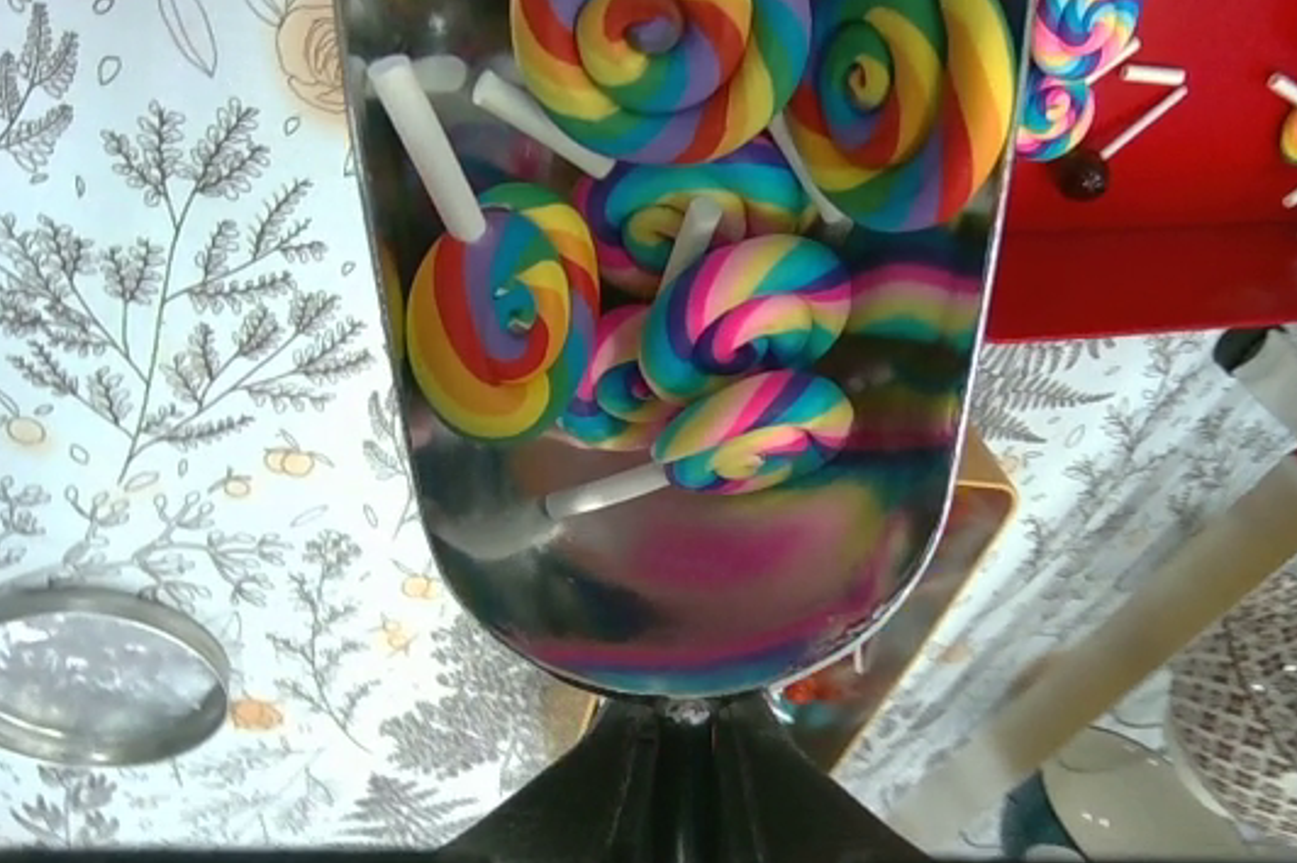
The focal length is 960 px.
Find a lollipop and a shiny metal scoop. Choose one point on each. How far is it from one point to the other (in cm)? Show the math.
Lollipop: pixel (659, 52), depth ≈ 8.3 cm
Shiny metal scoop: pixel (671, 593), depth ≈ 10.7 cm
Gap in the image plane ≈ 4.8 cm
Depth gap = 10.7 − 8.3 = 2.4 cm
Straight-line distance = √(gap in the image plane² + depth gap²) = √(4.8² + 2.4²) = 5.4 cm
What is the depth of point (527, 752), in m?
0.424
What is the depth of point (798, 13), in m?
0.083
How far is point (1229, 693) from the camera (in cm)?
34.0
